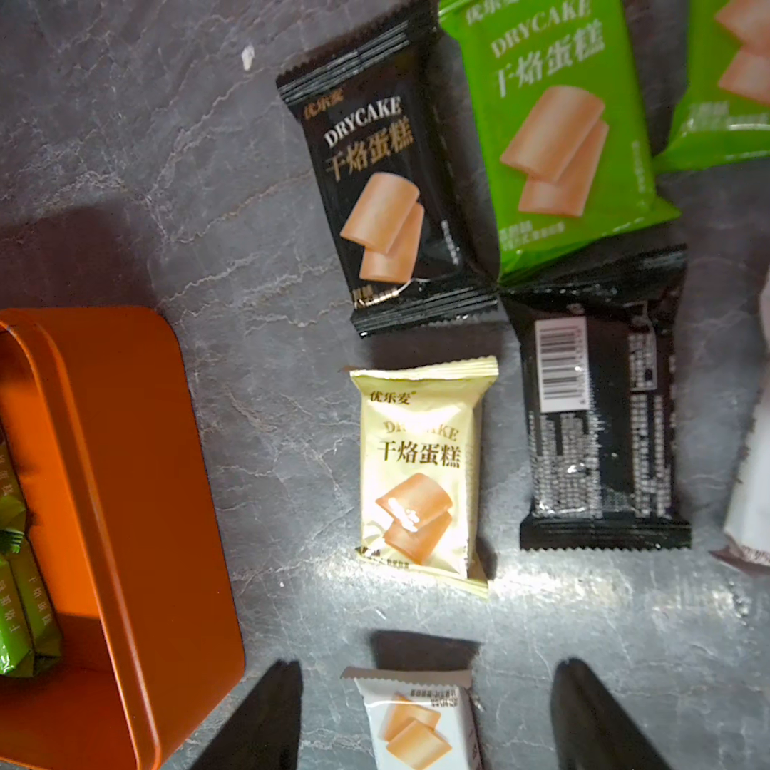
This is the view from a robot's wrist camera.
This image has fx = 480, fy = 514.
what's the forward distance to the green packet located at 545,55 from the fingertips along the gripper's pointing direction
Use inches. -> Looks like 3.9 inches.
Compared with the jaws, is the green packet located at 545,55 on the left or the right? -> My answer: right.
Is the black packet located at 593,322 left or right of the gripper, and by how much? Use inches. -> Looks like 2.0 inches to the right.
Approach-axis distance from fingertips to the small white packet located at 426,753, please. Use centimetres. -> 5.7 centimetres.
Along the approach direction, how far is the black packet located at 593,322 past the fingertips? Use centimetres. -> Around 7.8 centimetres to go.
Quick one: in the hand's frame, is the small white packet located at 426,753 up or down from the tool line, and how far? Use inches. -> Move the gripper 4.5 inches down.
